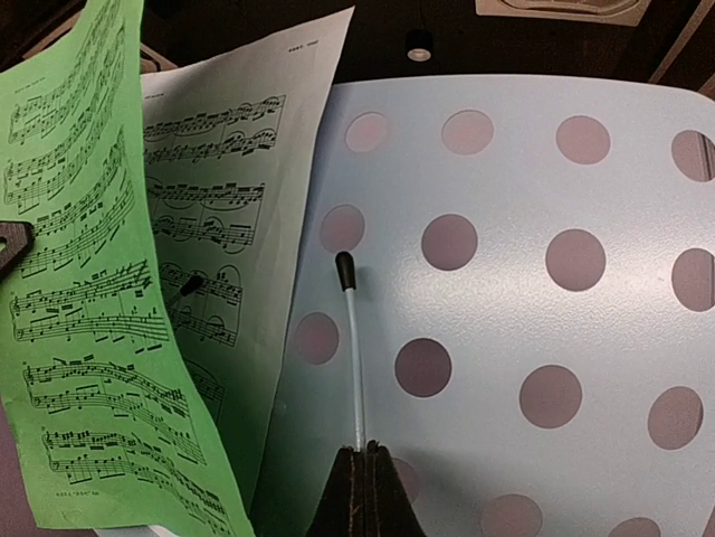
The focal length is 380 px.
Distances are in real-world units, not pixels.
- spatial distance pixel (94,398) to pixel (381,383): 14.8 cm
- spatial distance pixel (600,81) to pixel (72,247): 24.6 cm
- spatial distance pixel (438,133) to pixel (582,453): 12.2 cm
- pixel (438,133) observed depth: 13.7 cm
- farthest of pixel (600,81) and pixel (72,247): pixel (72,247)
